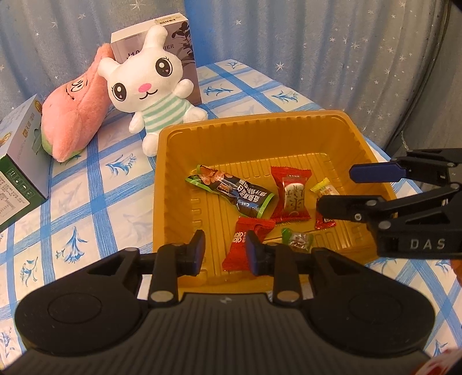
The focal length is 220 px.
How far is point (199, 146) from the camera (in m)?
0.29
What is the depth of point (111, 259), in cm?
8.0
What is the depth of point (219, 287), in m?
0.16
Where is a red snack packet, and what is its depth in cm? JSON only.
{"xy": [291, 180], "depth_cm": 24.5}
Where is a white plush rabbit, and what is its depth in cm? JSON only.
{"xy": [146, 86], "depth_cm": 26.8}
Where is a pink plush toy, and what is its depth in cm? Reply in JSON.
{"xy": [76, 108], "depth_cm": 30.0}
